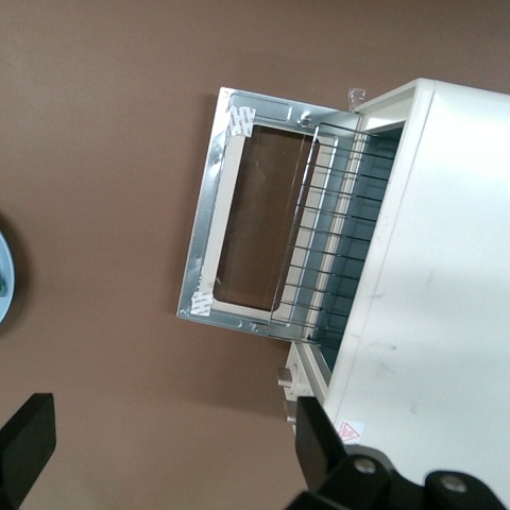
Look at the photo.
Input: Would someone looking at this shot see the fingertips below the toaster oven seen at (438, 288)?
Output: Yes.
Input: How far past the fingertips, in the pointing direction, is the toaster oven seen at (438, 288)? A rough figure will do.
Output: About 18 cm, forward only.
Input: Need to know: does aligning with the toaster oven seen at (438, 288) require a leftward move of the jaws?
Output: no
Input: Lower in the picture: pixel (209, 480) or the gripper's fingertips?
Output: Pixel (209, 480) is lower in the picture.
